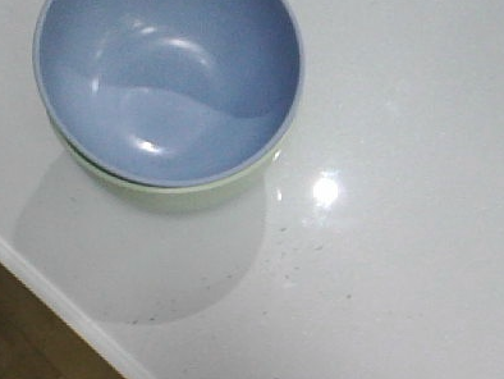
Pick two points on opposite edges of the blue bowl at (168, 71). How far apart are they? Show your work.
True size ≈ 13.2 cm
Opposite edges: (37, 80), (299, 80)
Size in pixels = 299 − 37 = 262 px
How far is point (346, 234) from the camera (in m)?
0.361
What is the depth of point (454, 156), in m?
0.384
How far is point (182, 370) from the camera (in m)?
0.326
